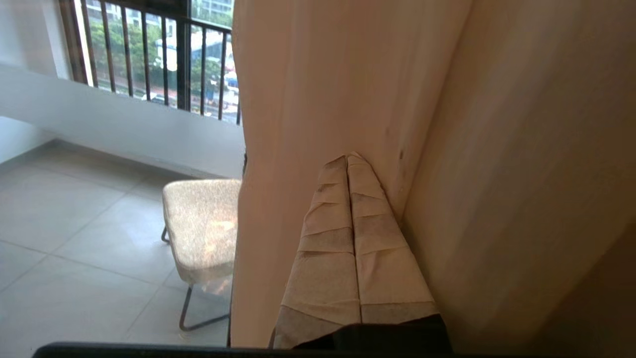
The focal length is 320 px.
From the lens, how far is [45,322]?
3.967 ft

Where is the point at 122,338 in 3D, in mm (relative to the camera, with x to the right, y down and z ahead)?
(-728, 534, 1192)

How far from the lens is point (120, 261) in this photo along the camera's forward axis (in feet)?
4.864

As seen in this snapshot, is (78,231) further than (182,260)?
Yes

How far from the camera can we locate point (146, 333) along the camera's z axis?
123.7 cm

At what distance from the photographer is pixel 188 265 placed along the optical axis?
3.659 feet

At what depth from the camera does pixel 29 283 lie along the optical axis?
51.87 inches

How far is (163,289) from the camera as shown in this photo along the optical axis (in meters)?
1.402

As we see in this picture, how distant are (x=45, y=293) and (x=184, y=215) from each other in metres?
0.631

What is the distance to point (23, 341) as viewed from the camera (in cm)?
114.5

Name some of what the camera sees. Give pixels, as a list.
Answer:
- beige curtain (318, 100)

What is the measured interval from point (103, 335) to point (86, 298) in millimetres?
203

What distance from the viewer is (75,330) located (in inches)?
47.29

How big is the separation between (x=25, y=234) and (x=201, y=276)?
1.078m

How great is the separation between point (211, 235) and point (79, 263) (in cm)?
70.1

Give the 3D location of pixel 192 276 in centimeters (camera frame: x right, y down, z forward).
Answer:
(-43.7, 29.0, 110.5)
